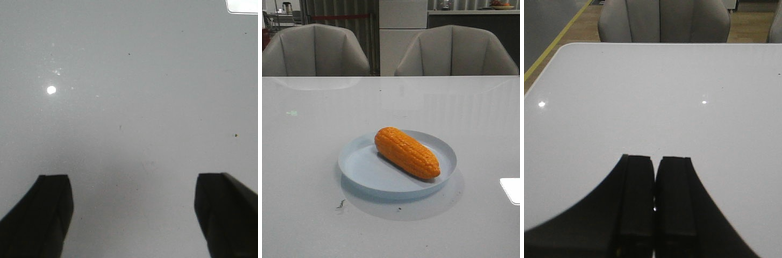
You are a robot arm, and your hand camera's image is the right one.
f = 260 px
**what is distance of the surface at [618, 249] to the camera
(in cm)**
Approx. 7.3 cm.

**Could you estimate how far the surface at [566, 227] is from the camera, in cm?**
Approx. 6.9 cm.

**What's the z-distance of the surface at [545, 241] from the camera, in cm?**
Approx. 6.2 cm.

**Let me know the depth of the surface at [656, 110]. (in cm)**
Approx. 56.8 cm.

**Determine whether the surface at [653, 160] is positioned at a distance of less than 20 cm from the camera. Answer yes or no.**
No.

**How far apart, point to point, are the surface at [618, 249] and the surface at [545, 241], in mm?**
Approx. 20 mm.

